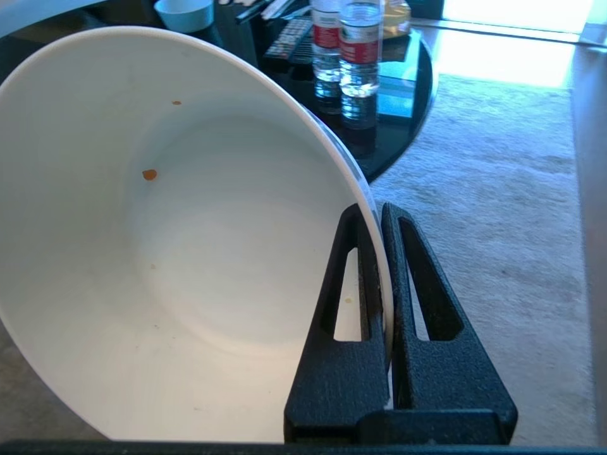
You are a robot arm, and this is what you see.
Q1. If I'm looking through this camera, how far away is the carpet near x=495, y=209? No need to be exact. Tell me briefly. (Use can't see it if it's out of view.)
A1. Estimated at 107 cm.

